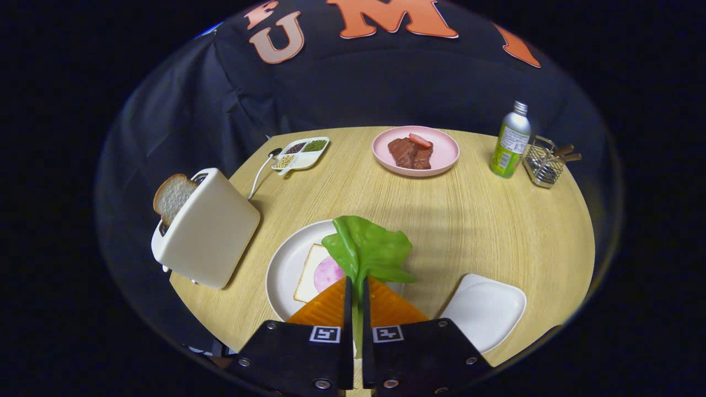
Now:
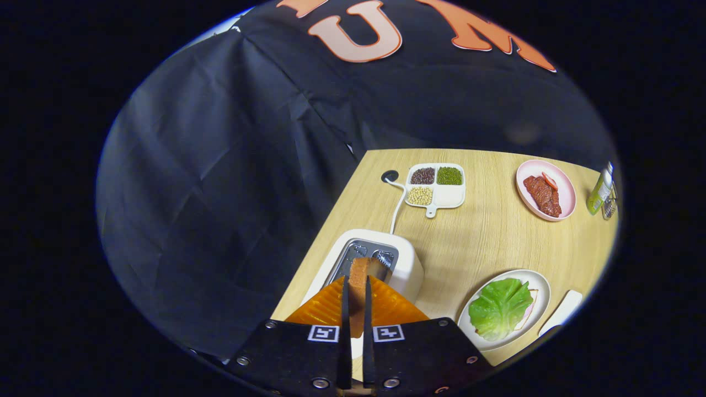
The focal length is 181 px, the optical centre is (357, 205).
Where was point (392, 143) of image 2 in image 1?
[300, 130]
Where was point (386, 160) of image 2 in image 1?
[280, 141]
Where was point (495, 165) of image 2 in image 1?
[367, 135]
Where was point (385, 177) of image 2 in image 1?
[272, 153]
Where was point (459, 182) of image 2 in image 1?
[319, 149]
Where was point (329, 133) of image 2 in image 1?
[250, 123]
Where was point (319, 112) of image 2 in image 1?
[244, 106]
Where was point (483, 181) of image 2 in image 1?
[346, 148]
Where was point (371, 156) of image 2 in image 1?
[272, 140]
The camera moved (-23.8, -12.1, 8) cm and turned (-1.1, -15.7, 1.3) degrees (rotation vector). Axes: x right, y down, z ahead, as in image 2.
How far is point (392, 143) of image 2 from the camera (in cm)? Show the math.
In image 1: (300, 130)
Lens distortion: too large to triangulate
Depth by eye ≈ 79.8 cm
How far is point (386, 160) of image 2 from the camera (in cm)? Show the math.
In image 1: (280, 141)
Lens distortion: too large to triangulate
Depth by eye ≈ 61.9 cm
